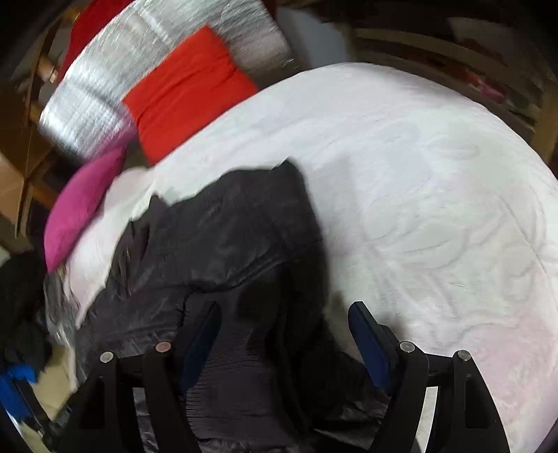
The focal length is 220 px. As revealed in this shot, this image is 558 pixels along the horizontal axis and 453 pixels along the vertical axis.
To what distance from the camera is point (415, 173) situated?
146mm

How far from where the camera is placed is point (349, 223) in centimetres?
15.2

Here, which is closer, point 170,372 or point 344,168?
point 170,372

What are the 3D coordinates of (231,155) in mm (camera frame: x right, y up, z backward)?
(-71, 123, -276)

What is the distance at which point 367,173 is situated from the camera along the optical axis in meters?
0.17

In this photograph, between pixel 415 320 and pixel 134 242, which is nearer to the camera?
pixel 415 320

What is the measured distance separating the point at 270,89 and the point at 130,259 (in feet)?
1.45

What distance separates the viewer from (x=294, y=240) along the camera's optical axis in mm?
130

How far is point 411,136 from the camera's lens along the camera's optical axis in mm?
165

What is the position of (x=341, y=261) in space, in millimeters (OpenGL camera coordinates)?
(42, -13, -147)

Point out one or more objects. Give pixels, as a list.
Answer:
- silver foil sheet [115, 73]

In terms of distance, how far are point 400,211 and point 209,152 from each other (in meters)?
0.31

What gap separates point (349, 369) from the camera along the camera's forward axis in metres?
0.10

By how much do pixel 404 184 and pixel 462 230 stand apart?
59mm

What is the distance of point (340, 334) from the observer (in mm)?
130

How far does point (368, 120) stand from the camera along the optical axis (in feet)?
0.66

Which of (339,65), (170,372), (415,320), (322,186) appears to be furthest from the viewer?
(339,65)

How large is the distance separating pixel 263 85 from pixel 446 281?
0.78 meters
